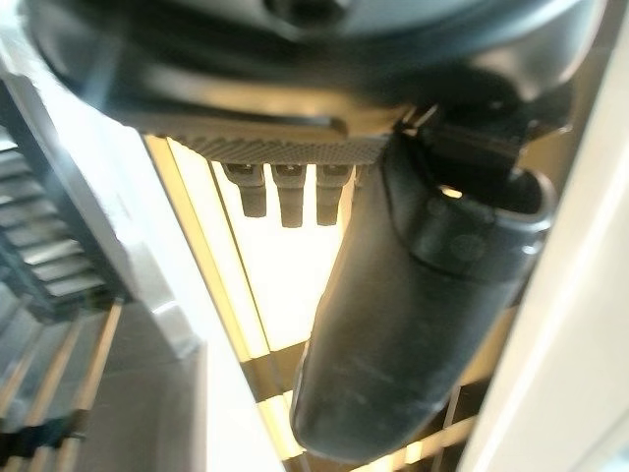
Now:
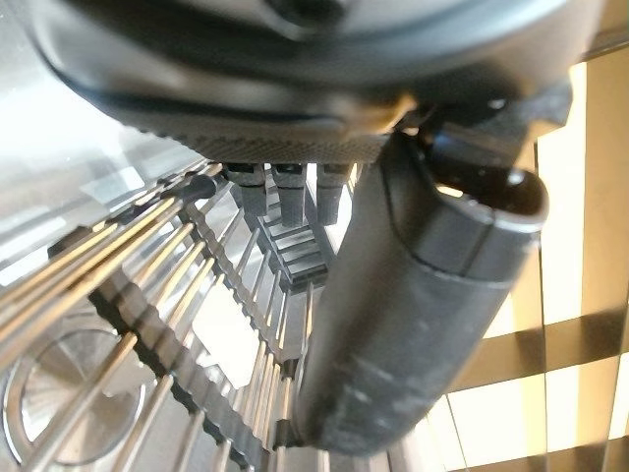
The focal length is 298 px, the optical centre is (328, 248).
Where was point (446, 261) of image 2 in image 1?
on the gripper
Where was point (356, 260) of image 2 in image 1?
on the gripper
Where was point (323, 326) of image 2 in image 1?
on the gripper
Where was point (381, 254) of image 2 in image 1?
on the gripper
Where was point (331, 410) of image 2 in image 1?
on the gripper
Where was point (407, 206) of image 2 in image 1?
on the gripper
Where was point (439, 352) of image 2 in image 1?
on the gripper
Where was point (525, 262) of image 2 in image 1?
on the gripper
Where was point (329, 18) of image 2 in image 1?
on the gripper
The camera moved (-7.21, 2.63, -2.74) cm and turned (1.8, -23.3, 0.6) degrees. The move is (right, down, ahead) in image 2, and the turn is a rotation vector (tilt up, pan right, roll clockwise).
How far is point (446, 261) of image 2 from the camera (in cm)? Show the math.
In image 1: it moves with the camera, so can't triangulate
Depth by eye ≈ 4.4 cm
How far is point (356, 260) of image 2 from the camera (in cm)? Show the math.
In image 1: it moves with the camera, so can't triangulate
Depth by eye ≈ 5.6 cm
